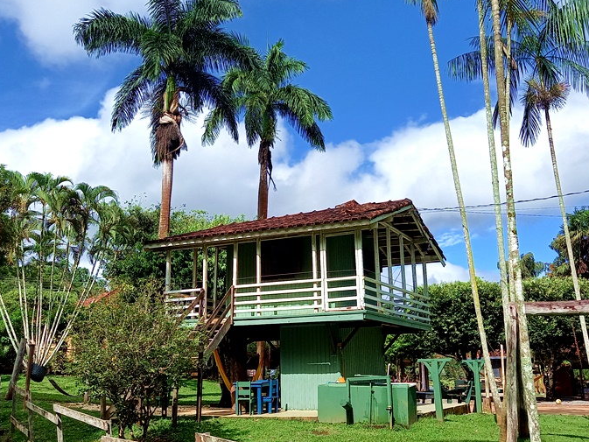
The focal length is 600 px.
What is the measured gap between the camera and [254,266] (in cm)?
2004

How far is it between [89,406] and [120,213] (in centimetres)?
1103

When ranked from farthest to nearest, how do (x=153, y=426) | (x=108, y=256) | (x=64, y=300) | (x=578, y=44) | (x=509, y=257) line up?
(x=108, y=256)
(x=64, y=300)
(x=153, y=426)
(x=509, y=257)
(x=578, y=44)

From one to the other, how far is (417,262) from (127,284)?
1339 cm

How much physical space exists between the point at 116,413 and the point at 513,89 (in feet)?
45.0

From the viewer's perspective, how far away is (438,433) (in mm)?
13195

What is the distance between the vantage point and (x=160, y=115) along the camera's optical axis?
27928 mm

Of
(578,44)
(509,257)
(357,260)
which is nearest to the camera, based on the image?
(578,44)

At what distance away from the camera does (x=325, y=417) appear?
586 inches

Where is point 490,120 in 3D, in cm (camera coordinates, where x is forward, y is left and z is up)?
(1275, -419, 215)

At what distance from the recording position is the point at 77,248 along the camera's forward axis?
27.2 metres

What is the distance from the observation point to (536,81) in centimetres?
1938

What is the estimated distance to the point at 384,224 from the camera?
17947 mm

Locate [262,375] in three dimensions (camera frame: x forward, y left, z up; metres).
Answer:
(20.48, 1.11, -5.30)

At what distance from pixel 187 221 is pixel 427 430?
30.6 metres

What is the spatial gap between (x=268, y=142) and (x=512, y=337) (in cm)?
2175

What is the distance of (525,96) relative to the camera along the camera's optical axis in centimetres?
1991

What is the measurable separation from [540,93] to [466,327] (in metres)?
12.8

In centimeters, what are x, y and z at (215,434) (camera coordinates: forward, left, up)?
(1238, 163, -442)

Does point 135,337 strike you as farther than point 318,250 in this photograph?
No

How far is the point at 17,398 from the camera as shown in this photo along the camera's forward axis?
16.8 m

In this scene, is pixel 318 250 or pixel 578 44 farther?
pixel 318 250

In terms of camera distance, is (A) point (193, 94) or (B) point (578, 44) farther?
(A) point (193, 94)
